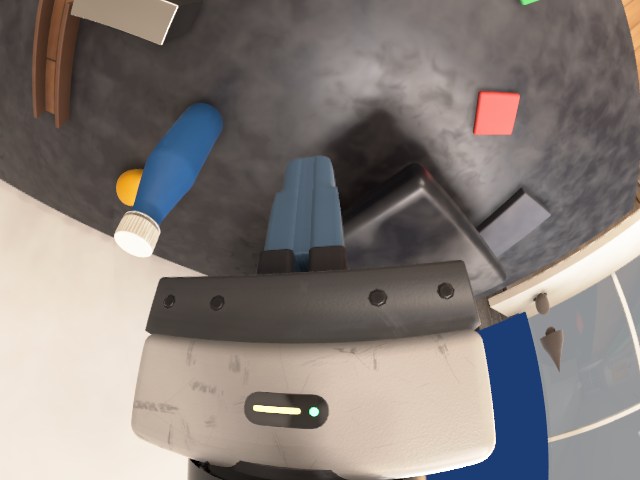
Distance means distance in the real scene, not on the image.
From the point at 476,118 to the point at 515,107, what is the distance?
0.057 metres

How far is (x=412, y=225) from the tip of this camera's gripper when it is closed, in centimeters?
16.3

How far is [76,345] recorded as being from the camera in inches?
13.45

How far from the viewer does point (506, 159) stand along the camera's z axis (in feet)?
0.975

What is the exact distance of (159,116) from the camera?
256 millimetres

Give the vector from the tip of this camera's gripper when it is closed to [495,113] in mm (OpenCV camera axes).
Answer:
(210, -123, 109)

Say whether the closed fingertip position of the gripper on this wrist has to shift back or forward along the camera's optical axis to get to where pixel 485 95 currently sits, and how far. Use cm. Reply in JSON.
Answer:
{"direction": "forward", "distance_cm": 9.3}

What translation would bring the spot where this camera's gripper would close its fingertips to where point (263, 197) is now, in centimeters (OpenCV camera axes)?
(-8.0, -3.6, 24.6)

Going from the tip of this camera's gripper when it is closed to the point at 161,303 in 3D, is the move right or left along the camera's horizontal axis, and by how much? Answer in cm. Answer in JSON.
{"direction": "left", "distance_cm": 4.7}

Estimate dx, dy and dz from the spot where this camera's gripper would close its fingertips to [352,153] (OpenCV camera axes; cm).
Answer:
(4.3, -8.1, 18.3)

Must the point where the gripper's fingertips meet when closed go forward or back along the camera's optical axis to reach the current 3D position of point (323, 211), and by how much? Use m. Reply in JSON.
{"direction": "back", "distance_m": 0.038}

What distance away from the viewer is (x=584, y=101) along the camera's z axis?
192mm

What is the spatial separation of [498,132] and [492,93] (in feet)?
0.187

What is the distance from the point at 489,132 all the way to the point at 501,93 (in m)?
0.055

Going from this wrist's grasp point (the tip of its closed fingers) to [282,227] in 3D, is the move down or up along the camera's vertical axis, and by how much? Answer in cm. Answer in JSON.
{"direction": "down", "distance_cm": 2.2}

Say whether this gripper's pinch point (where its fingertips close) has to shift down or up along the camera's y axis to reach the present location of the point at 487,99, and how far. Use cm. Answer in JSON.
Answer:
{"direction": "up", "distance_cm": 13.2}

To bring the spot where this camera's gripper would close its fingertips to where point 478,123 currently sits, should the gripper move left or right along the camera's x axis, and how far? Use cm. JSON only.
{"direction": "right", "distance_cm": 19.1}

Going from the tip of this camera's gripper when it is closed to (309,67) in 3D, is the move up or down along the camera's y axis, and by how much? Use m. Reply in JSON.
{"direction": "up", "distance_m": 0.146}

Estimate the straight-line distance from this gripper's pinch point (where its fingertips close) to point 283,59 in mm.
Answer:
179

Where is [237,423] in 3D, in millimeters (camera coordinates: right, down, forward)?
(-19, 41, 47)
